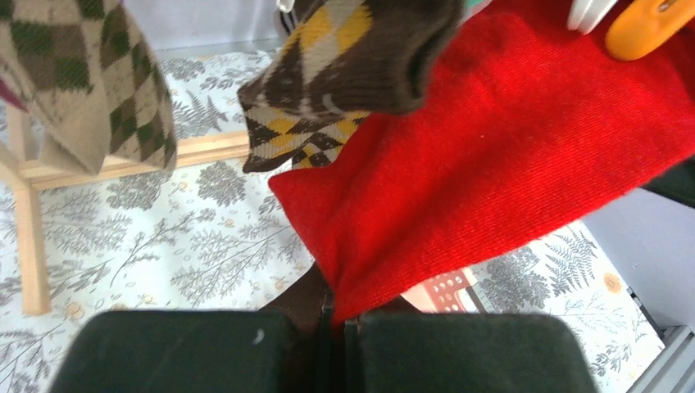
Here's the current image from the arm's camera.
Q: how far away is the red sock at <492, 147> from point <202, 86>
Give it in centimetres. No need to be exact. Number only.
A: 50
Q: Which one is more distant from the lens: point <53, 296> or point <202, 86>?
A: point <202, 86>
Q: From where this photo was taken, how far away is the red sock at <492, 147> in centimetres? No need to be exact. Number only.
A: 8
